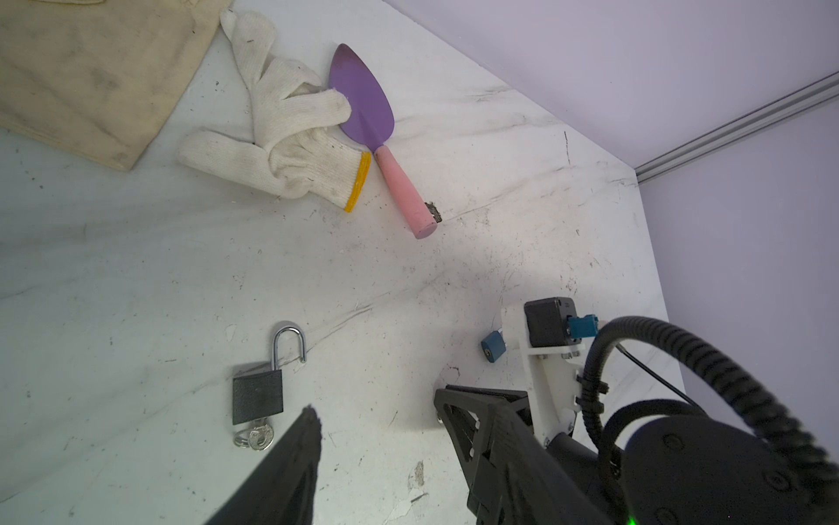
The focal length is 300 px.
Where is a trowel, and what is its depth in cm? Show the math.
Position in the image: (368, 126)
Edges: (337, 46), (408, 224)
Apparent span = sqrt((408 - 337)**2 + (224 - 46)**2) = 192 px
Physical span ~ 19.4 cm
Depth = focal length * physical span / apparent span = 300 * 19.4 / 192 = 30.3 cm
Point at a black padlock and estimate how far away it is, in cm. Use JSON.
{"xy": [258, 389], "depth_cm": 20.9}
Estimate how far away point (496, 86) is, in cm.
48.7
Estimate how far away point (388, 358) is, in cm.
27.5
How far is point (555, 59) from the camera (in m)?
0.490
